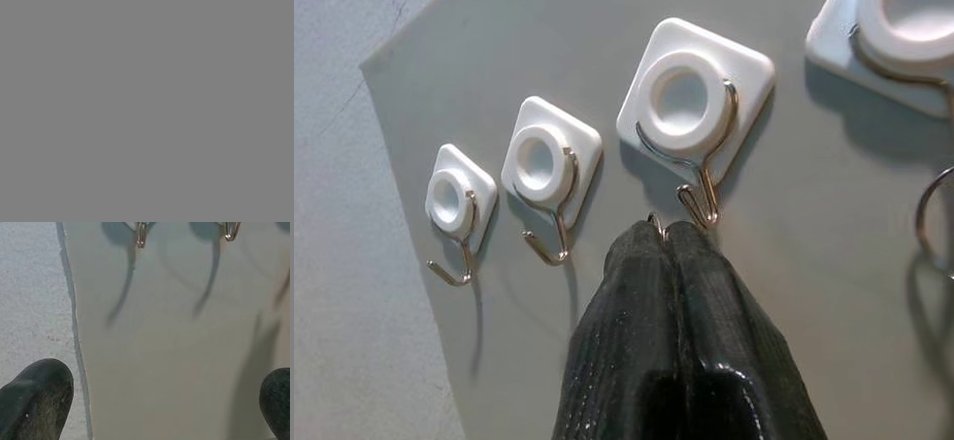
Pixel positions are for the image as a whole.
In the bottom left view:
depth of the surface at (36, 395) - 2.9 in.
the surface at (151, 294) camera range - 8.8 in.
distance camera to the surface at (139, 400) - 9.2 in.
viewer distance to the surface at (145, 334) - 8.9 in.
